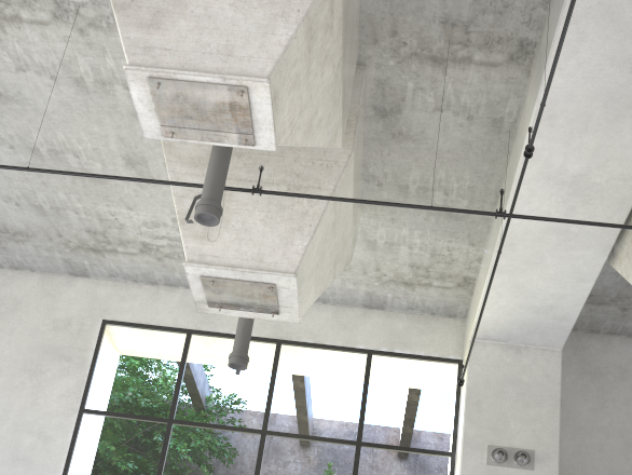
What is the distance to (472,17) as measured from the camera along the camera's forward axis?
9942mm

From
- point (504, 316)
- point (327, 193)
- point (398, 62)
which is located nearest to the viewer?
point (327, 193)

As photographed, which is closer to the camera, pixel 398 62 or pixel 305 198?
pixel 305 198

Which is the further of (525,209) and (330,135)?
(525,209)

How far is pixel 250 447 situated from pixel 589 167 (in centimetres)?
2400

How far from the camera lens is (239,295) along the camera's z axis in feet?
32.1

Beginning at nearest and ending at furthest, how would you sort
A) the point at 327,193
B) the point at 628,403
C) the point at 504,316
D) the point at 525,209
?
the point at 327,193, the point at 525,209, the point at 504,316, the point at 628,403

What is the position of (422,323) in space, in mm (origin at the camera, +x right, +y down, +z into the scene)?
(1746, 1410, 15479)

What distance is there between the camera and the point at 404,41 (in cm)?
1036

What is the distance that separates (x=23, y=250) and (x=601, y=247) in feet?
30.0

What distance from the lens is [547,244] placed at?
11.9 m

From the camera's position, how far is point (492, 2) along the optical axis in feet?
31.9

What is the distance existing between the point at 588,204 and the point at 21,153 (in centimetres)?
753

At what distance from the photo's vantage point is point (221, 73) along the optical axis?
22.5 ft

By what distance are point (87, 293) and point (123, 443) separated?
659 inches

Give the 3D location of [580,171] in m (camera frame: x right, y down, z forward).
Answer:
(2.93, -0.72, 10.58)

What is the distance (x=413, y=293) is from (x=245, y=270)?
239 inches

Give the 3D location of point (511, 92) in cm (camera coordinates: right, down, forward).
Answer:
(219, -160, 1079)

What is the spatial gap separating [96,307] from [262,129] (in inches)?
367

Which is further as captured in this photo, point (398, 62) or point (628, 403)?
point (628, 403)

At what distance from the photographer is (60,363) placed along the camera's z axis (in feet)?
50.1

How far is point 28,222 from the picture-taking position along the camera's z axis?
582 inches

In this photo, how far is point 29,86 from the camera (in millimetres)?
11926
